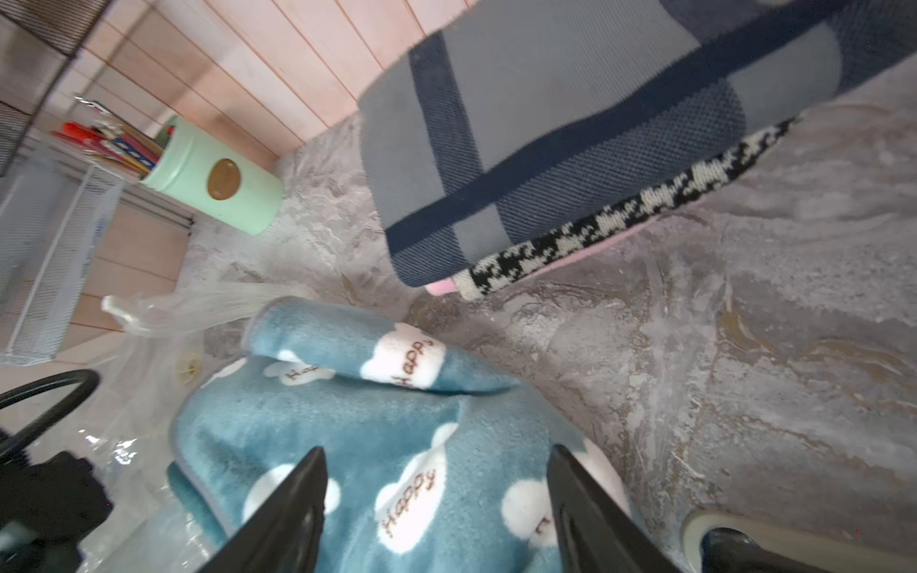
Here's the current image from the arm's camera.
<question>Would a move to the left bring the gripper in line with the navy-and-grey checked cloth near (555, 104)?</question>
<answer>No.</answer>
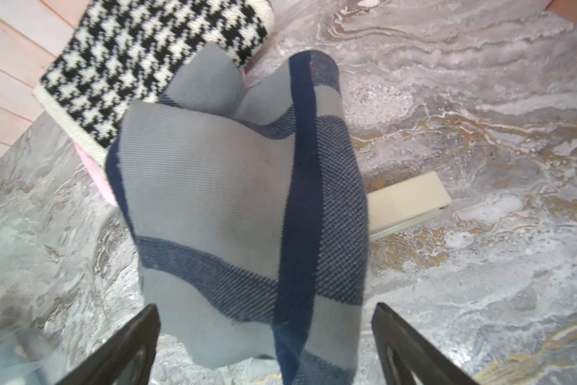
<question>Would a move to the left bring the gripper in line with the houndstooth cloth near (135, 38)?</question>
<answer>Yes.</answer>
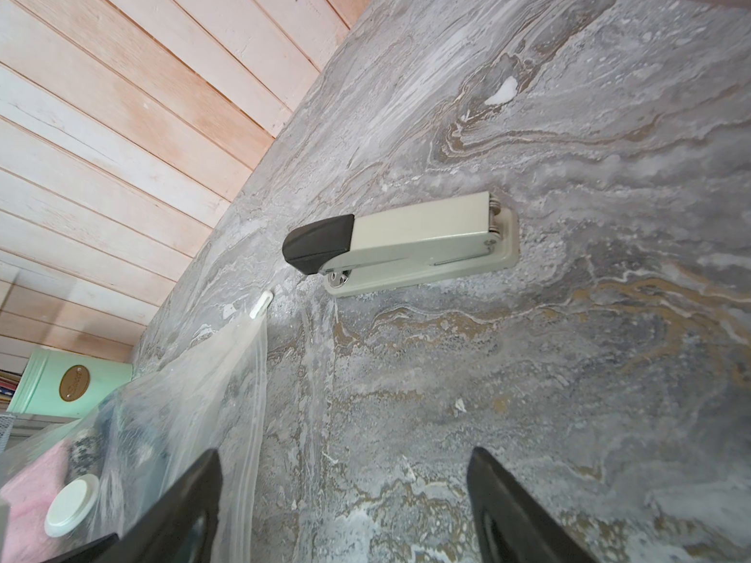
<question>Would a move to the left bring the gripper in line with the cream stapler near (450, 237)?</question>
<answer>No.</answer>
